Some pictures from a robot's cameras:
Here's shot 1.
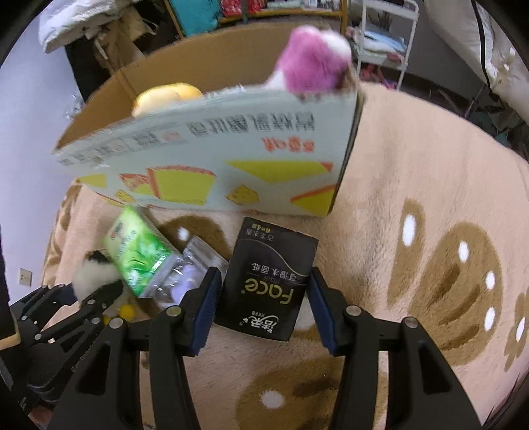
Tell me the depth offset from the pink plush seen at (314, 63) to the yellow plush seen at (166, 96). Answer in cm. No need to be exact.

5

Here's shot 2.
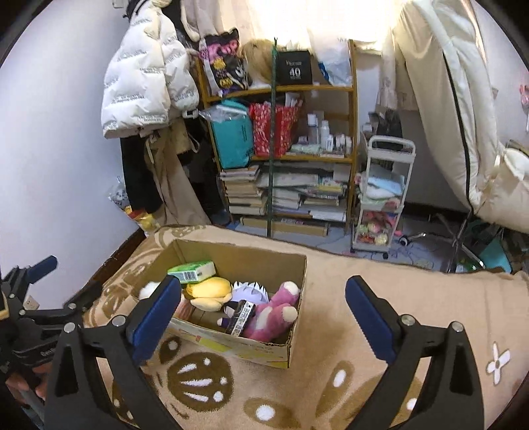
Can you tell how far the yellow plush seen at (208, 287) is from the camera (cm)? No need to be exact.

30

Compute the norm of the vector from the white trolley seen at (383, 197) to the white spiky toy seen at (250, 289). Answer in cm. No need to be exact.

69

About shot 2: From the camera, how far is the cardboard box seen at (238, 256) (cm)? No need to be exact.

33

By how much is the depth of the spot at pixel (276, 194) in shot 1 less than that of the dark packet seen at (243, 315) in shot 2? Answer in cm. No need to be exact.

11

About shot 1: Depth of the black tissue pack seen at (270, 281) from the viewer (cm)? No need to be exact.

10

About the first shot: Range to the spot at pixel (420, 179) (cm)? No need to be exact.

16

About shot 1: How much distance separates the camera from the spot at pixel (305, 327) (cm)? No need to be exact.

14

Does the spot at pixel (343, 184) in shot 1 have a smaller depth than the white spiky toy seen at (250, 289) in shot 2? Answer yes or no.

yes

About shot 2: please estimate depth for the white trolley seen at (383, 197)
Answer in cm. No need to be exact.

72

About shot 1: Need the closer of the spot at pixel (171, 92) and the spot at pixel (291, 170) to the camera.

spot at pixel (291, 170)

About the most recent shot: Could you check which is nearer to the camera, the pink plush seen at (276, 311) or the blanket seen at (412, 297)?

pink plush

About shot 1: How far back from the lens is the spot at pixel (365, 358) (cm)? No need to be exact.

5

